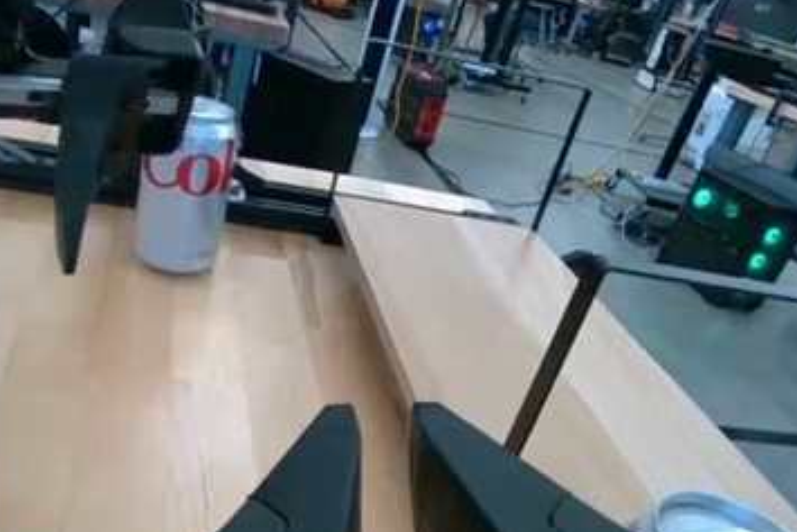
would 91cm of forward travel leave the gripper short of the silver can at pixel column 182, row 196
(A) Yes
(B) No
(B) No
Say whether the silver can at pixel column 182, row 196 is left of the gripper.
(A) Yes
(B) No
(A) Yes
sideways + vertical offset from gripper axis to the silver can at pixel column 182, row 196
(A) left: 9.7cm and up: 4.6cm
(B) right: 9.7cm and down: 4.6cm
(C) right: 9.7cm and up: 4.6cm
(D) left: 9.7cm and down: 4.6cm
(D) left: 9.7cm and down: 4.6cm
